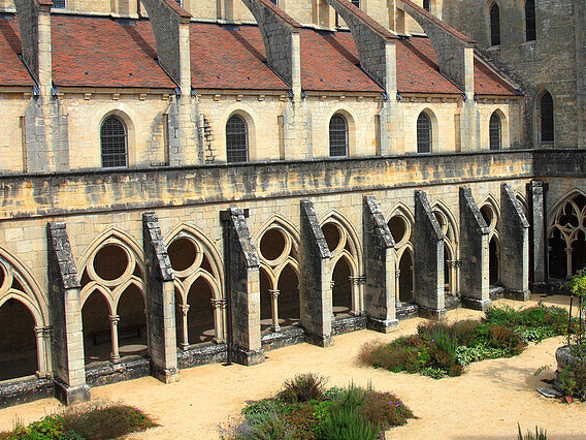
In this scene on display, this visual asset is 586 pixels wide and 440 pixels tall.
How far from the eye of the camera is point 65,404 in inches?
761

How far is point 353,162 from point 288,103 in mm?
4445

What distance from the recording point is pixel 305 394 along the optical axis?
1789cm

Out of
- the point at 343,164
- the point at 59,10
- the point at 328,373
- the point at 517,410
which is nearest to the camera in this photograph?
the point at 517,410

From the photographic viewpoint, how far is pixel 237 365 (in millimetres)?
21780

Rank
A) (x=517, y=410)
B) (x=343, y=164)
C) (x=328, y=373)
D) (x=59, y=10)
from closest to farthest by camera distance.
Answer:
(x=517, y=410) → (x=328, y=373) → (x=343, y=164) → (x=59, y=10)

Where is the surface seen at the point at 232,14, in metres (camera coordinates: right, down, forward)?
(-2.50, -8.59, 31.67)

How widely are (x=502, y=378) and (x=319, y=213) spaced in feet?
25.6

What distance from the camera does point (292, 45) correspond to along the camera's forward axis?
89.1ft

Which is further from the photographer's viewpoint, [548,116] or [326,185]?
[548,116]

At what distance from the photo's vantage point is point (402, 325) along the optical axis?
81.0 feet

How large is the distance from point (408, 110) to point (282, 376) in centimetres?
1383

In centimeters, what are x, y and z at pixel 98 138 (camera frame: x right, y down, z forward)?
(-610, -261, 2486)

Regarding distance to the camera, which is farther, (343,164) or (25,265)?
(343,164)

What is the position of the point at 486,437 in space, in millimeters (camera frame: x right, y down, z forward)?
(3970, 4449, 15337)

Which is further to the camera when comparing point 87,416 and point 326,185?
point 326,185

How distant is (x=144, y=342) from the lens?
25143 millimetres

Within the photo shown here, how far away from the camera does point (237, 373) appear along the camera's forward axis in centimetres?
2097

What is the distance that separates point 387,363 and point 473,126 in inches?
558

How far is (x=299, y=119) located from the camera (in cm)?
2751

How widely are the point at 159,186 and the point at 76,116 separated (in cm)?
515

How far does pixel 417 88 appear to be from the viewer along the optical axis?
30072mm

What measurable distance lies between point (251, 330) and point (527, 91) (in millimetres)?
18438
